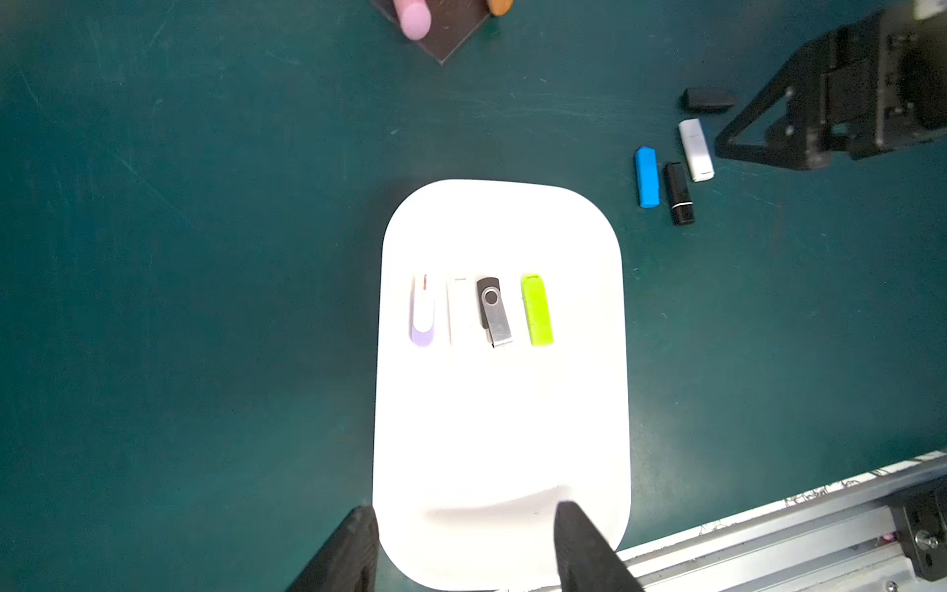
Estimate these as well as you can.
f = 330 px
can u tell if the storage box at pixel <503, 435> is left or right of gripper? right
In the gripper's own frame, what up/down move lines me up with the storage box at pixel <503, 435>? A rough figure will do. down: 12 centimetres
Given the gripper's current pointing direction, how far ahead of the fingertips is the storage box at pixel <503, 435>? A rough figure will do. approx. 14 centimetres
